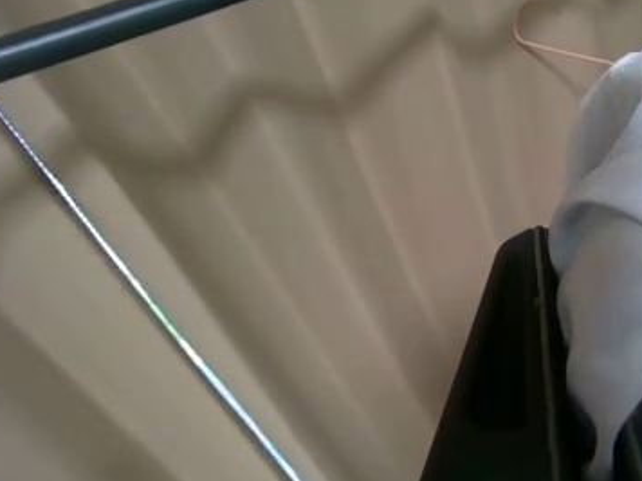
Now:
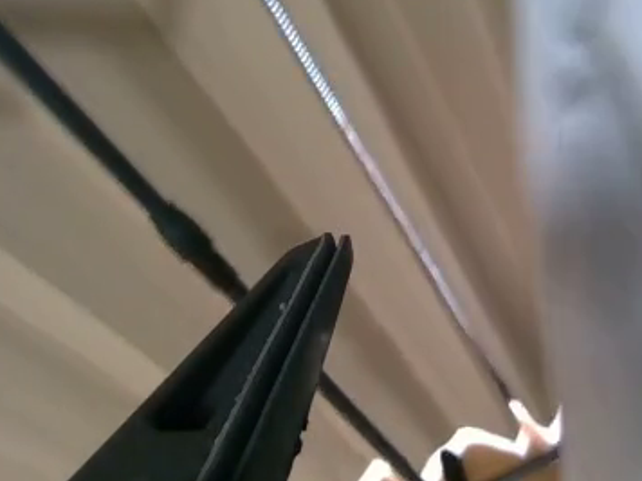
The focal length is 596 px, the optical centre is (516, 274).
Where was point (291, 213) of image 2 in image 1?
[119, 436]
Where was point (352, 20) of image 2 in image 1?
[193, 249]
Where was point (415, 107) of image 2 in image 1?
[262, 317]
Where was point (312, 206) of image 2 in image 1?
[147, 424]
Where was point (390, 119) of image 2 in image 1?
[236, 337]
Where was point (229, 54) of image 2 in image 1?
[50, 293]
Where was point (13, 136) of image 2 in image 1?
out of view
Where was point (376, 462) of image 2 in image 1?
out of view
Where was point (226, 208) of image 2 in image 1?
[37, 446]
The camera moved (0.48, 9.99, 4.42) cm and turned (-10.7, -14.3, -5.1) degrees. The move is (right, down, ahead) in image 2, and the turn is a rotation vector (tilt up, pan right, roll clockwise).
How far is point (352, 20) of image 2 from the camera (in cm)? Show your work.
Match in image 1: (193, 249)
Lens distortion: small
Without the rotation = (193, 249) rotated by (10.7, 14.3, 5.1) degrees = (368, 122)
Parallax in y = 122 - 20 = 102 px
Pixels from centre = 122 - 274 = -152 px
Depth = (focal length · move down - pixels from centre · move ahead) / parallax = (596 · 9.99 - (-152) · 4.42) / 102 = (5954.04 - (-671.84)) / 102 = 6625.88 / 102 = 65.0 cm
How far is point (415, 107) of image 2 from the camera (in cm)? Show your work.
Match in image 1: (262, 317)
Lens distortion: small
Without the rotation = (262, 317) rotated by (10.7, 14.3, 5.1) degrees = (425, 191)
Parallax in y = 191 - 107 = 84 px
Pixels from centre = 191 - 274 = -83 px
Depth = (focal length · move down - pixels from centre · move ahead) / parallax = (596 · 9.99 - (-83) · 4.42) / 84 = (5954.04 - (-366.86)) / 84 = 6320.9 / 84 = 75.2 cm
